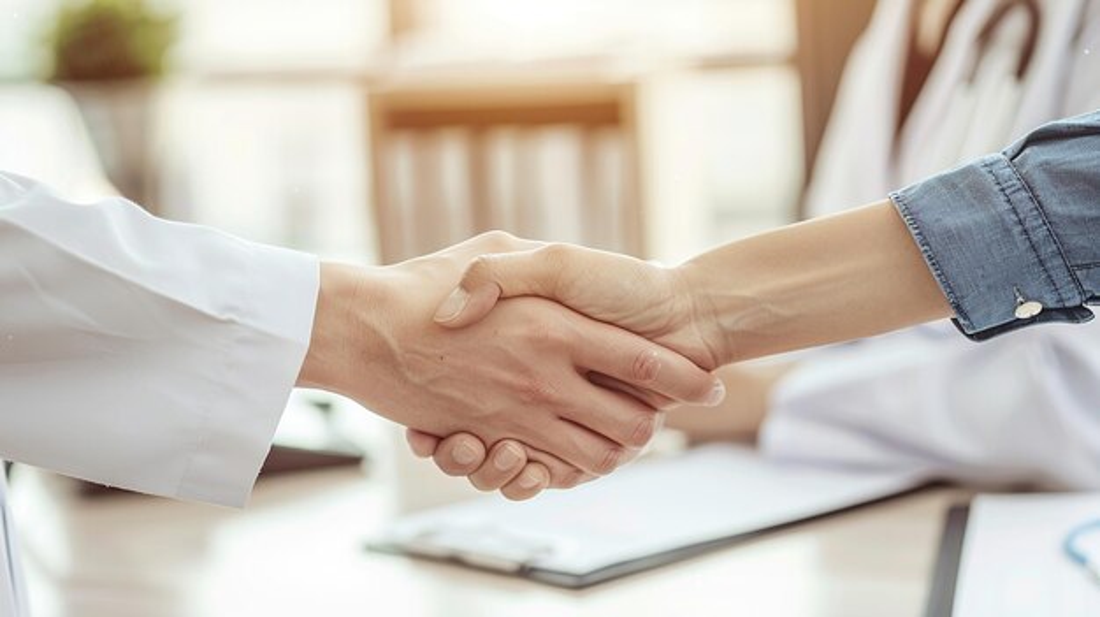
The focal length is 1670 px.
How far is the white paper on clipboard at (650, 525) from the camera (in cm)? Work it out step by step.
Edges: (368, 546), (932, 480)
Real size ≈ 39.2 cm
Size in pixels = √((932 - 368)² + (546 - 480)²) = 568 px
Depth = focal length × real size / size in pixels = 1670 × 39.2 / 568 = 115.3 cm
